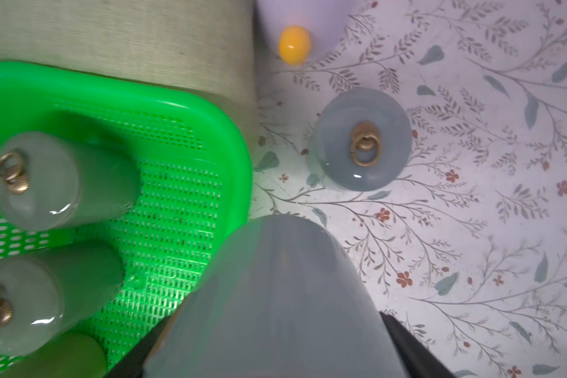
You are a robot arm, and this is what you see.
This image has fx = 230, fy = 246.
Prompt: Is it left or right that the grey canister at (61, 183) needs to move in order to be horizontally centred in the image?
Response: right

Prompt: Ignoring left and right, is the green basket at (183, 142) up or down from the small yellow ball at (294, 44) in the picture?
Response: down

Prompt: Would a person carrying the green basket at (183, 142) over to the grey canister at (61, 183) have to move it toward the right or the left side of the photo?
Response: left

Prompt: width of the small yellow ball at (294, 44) more than 4.1cm? Answer yes or no.
Response: no

Prompt: Seen from the wrist camera, is moving the small yellow ball at (294, 44) toward the grey canister at (61, 183) a move to the right or to the left?
Response: left

